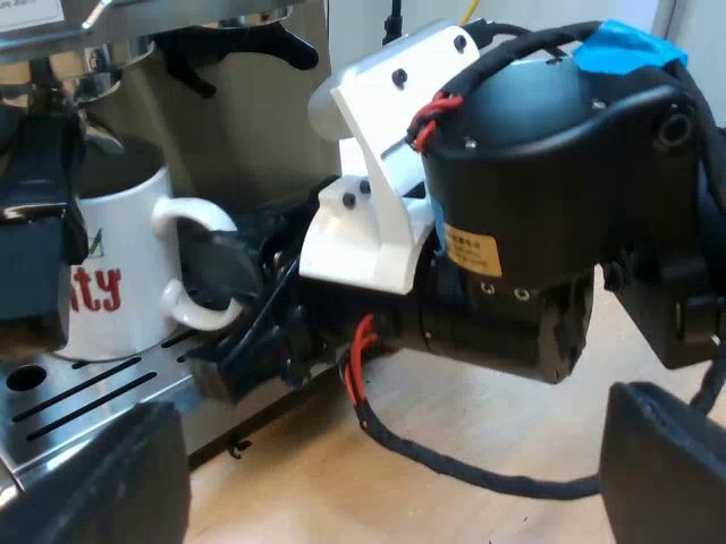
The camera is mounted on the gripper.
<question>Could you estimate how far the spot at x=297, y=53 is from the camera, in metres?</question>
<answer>It's 0.376 m away.</answer>
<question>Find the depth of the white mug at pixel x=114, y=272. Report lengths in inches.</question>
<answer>Depth: 12.8 in.</answer>
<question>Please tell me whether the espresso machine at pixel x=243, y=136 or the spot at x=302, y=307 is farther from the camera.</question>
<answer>The more distant is the espresso machine at pixel x=243, y=136.</answer>
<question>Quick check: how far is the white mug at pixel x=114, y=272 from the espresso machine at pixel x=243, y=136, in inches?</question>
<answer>Roughly 6.0 in in a straight line.</answer>
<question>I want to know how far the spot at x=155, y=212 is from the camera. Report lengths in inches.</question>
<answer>Its depth is about 13.0 in.</answer>
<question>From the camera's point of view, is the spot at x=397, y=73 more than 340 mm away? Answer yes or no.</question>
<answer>No.</answer>
